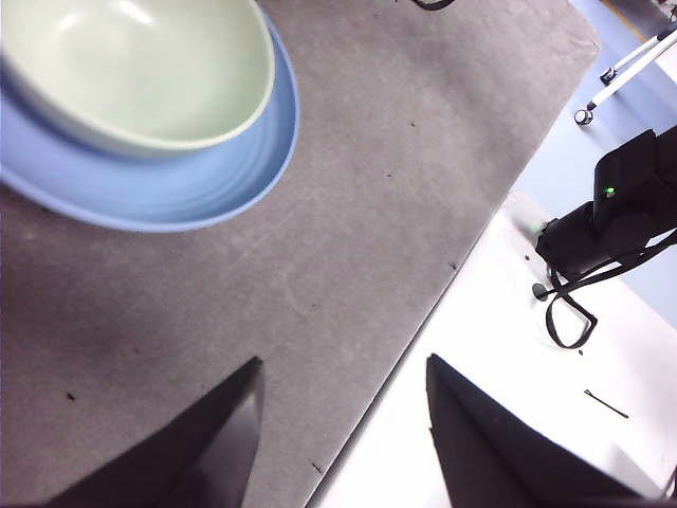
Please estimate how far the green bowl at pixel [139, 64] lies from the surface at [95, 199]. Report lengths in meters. 0.122 meters
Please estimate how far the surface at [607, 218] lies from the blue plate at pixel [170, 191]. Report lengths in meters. 0.372 meters
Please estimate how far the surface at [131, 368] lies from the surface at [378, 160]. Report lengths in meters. 0.285 meters
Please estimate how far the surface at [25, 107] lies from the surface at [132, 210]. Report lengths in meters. 0.084 meters
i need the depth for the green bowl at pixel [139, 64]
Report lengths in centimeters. 35.6 centimeters
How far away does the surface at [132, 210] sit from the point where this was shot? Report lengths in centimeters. 30.7 centimeters
